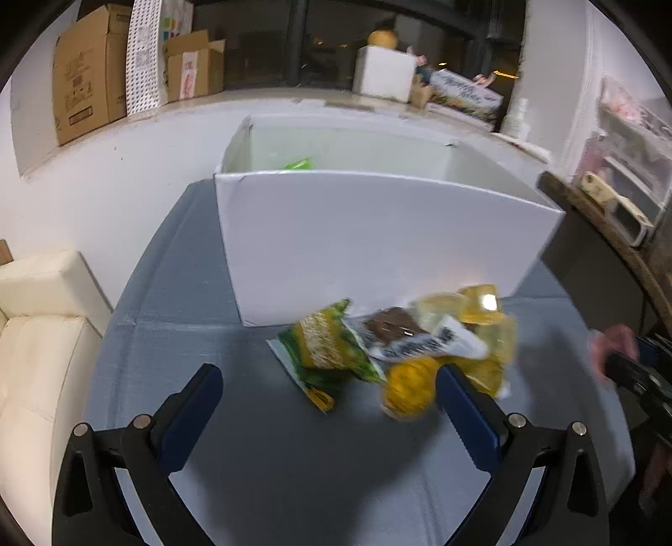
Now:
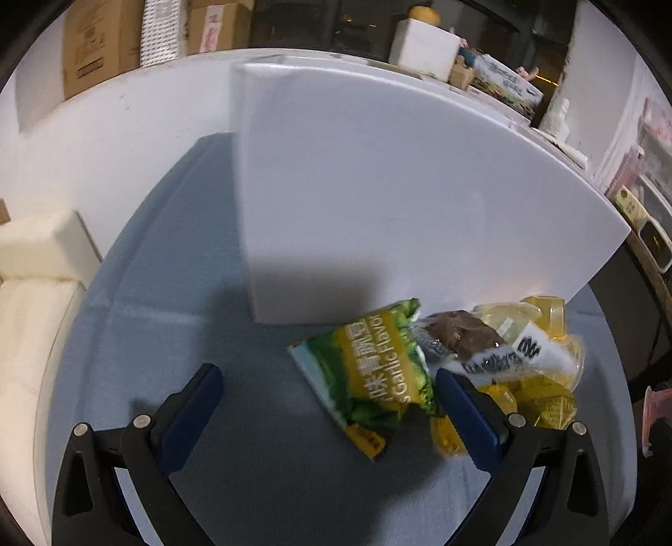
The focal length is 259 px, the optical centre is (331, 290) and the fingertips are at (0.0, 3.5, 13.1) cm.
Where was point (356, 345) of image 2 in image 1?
[306, 332]
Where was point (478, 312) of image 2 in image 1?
[411, 307]
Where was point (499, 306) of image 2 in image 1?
[433, 297]
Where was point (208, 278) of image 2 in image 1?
[208, 297]
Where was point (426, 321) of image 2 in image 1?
[367, 318]
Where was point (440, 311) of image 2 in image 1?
[378, 309]
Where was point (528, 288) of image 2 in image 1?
[461, 281]
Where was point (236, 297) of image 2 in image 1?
[230, 309]
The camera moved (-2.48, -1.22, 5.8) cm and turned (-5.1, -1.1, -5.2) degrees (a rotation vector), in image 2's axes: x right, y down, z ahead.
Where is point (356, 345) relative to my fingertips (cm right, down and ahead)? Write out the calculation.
Same point in image 1: (306, 332)
Lens distortion: small
Corrected for the turn = (306, 332) rotated by (5.1, 1.1, 5.2) degrees = (309, 306)
Parallax in x = 309 - 356 = -47 px
Pixels from centre = 309 - 331 = -22 px
Depth = (focal length × move right - pixels from centre × move ahead) / parallax = (259 × (-2.48) - (-22) × 5.8) / (-47) = (-642.32 - (-127.6)) / (-47) = -514.72 / (-47) = 11.0 cm
Right of the camera = (x - centre x) × depth / focal length = (356 - 331) × 11.0 / 259 = 1.1 cm
Down from the camera = (y - centre y) × depth / focal length = (345 - 290) × 11.0 / 259 = 2.3 cm
Offset = (right, down, depth) - fingertips = (1.1, 2.3, 11.0) - (0.0, 3.5, 13.1) = (1.1, -1.2, -2.1) cm
Between the fingers? maybe
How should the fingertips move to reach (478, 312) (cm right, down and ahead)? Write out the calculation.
Same point in image 1: (411, 307)
Lens distortion: too large to triangulate
Depth by eye ≈ 14.3 cm
Right of the camera ≈ 9.2 cm
Down from the camera ≈ 1.3 cm
Offset = (right, down, depth) - fingertips = (9.2, 1.3, 14.3) - (0.0, 3.5, 13.1) = (9.2, -2.2, 1.2) cm
Between the fingers? no
